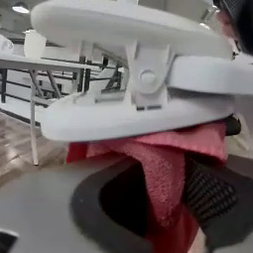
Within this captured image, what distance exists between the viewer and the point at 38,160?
116.8cm

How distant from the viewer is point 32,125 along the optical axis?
1.002 metres

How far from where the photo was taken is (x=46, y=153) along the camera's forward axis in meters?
1.280

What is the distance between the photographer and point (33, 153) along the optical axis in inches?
42.33

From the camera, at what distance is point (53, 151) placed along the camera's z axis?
51.95 inches
